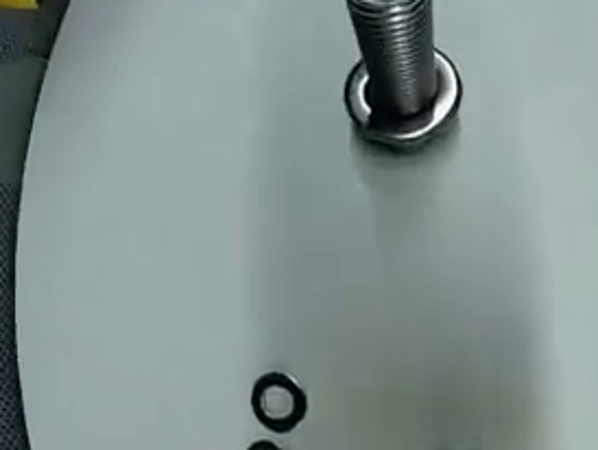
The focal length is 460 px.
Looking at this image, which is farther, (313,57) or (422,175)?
(313,57)

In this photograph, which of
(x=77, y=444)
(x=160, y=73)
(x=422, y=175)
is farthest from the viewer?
(x=160, y=73)

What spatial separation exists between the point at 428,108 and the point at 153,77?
0.128 m

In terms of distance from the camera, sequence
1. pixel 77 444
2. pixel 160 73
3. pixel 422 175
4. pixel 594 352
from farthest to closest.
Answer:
pixel 160 73, pixel 77 444, pixel 422 175, pixel 594 352

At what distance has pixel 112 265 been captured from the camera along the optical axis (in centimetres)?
17.8

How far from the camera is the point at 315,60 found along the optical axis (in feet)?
0.559

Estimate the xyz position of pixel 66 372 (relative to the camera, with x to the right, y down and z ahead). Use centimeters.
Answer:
(-10.6, 5.7, 17.6)

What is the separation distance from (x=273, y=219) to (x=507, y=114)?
0.285 feet

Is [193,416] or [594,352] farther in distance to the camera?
[193,416]

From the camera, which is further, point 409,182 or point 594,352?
point 409,182

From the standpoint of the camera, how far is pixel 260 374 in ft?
0.481

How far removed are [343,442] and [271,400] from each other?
27 millimetres

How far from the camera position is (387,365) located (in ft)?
0.440

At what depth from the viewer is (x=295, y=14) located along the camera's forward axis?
0.180m

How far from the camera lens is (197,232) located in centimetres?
16.7

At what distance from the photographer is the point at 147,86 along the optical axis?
19.6cm

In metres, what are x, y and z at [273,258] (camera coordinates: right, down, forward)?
(-0.008, 0.011, 0.155)

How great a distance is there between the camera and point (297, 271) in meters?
0.151

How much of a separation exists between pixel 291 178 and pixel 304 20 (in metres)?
0.070

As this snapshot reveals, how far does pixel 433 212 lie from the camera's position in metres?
0.141

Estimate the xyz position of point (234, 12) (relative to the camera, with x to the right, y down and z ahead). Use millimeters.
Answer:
(-35, -95, 192)

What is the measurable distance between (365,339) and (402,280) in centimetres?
2.2

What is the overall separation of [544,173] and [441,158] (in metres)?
0.034
